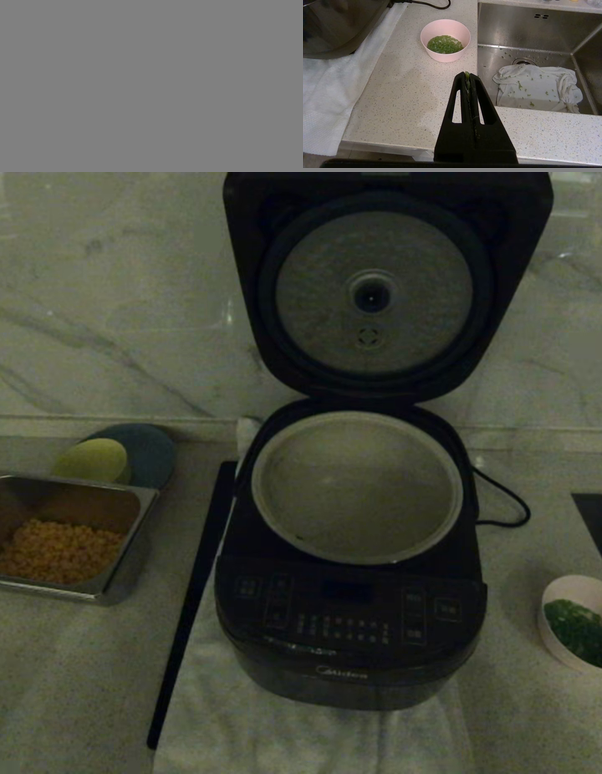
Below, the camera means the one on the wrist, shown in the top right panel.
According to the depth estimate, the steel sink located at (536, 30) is 57.2 centimeters from the camera.
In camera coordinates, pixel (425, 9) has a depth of 46.4 centimeters.
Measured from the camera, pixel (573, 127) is 28.4 centimeters away.
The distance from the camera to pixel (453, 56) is 33.2 centimeters.
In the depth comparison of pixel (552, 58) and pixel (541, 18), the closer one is pixel (541, 18).
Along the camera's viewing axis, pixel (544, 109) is 51.2 centimeters out.
